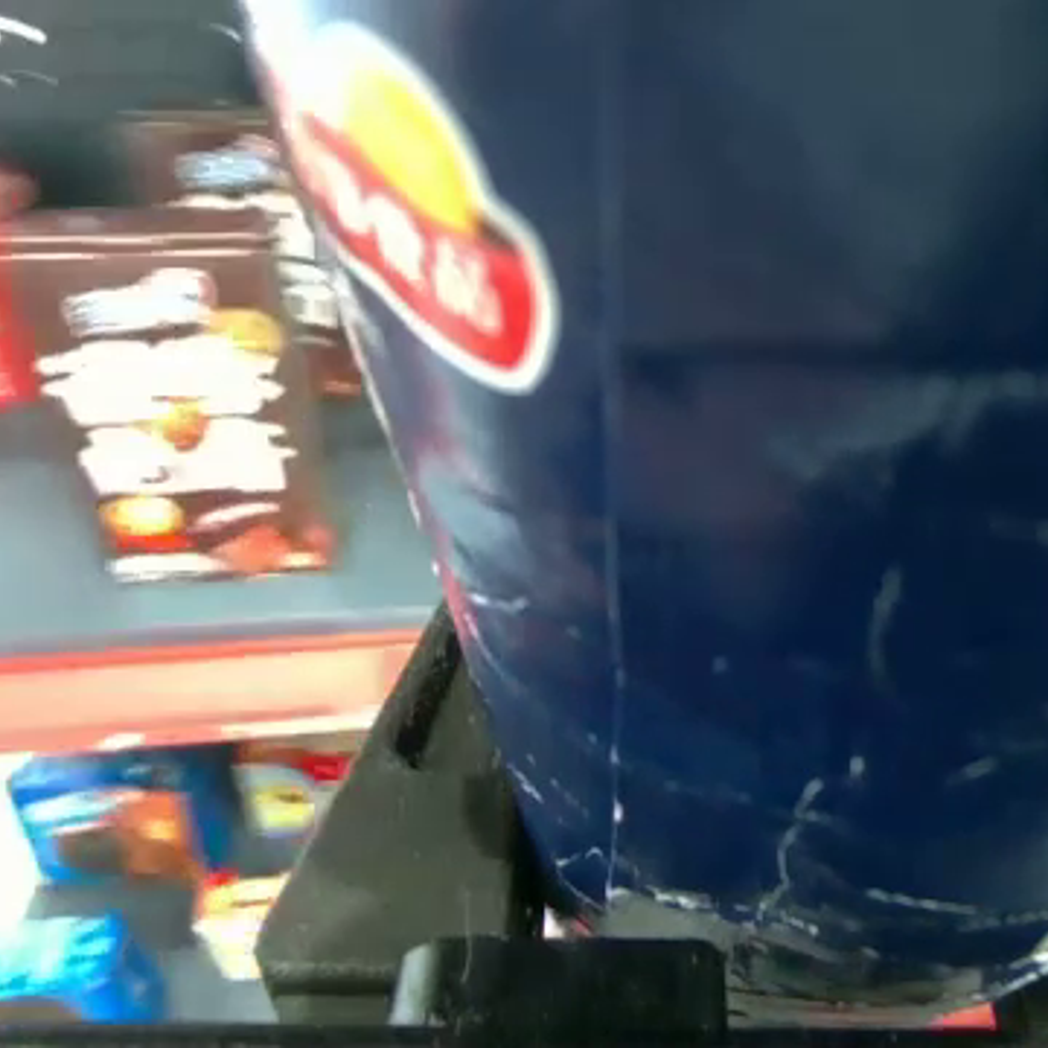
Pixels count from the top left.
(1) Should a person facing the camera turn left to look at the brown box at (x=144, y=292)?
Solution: no
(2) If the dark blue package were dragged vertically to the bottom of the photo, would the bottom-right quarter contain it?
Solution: no
